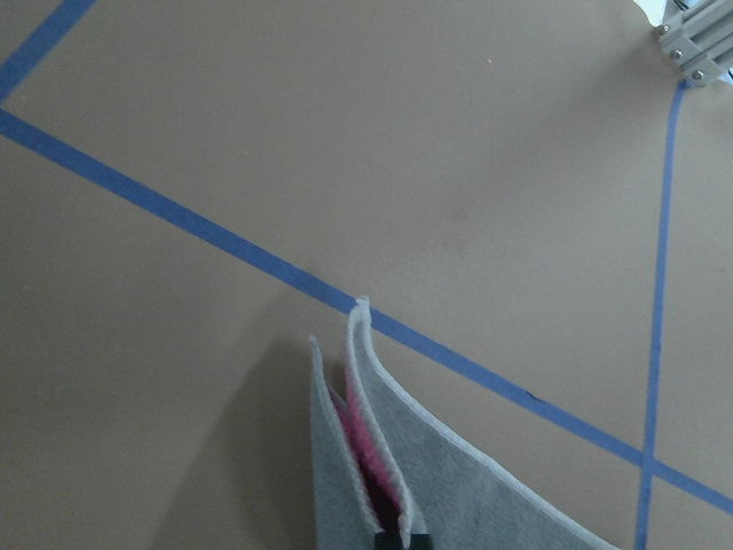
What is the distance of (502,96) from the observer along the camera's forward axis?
1.176ft

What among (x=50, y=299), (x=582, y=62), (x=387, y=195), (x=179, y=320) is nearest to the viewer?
(x=50, y=299)

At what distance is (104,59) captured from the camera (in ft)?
0.779

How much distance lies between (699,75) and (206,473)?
52.4 centimetres

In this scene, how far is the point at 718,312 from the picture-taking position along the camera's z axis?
41.4cm

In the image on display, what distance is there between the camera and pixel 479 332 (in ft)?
0.975

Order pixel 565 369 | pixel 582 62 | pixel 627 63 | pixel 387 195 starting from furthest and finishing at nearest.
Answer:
1. pixel 627 63
2. pixel 582 62
3. pixel 565 369
4. pixel 387 195

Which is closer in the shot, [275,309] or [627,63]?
[275,309]

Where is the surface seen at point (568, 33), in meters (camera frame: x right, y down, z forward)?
(0.158, -0.191, 0.416)

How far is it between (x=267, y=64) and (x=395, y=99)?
78 mm

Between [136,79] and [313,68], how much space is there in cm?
9.3

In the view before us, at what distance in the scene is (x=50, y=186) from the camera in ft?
0.703

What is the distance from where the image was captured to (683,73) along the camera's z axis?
0.487 m

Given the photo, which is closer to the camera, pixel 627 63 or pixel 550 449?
pixel 550 449

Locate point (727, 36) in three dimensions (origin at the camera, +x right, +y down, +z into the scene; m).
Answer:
(0.310, -0.207, 0.452)

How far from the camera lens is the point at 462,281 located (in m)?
0.301

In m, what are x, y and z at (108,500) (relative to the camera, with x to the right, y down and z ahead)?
(-0.096, 0.082, 0.196)

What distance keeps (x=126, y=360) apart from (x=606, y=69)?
415 mm

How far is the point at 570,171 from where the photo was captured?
0.374 m

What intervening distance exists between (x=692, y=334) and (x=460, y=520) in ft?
0.843

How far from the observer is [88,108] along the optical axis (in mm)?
229

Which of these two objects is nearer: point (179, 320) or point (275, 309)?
point (179, 320)
